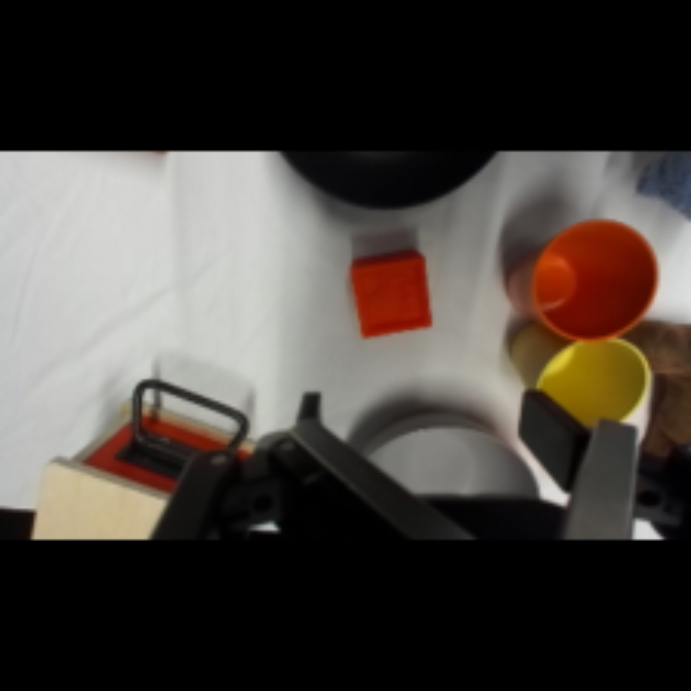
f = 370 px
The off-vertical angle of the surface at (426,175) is 26 deg.
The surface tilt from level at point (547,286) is 7 deg.
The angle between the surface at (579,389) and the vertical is 16 deg.
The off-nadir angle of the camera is 19 deg.
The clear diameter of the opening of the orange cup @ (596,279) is 0.077 metres.
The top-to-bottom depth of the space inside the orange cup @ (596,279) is 0.082 metres.
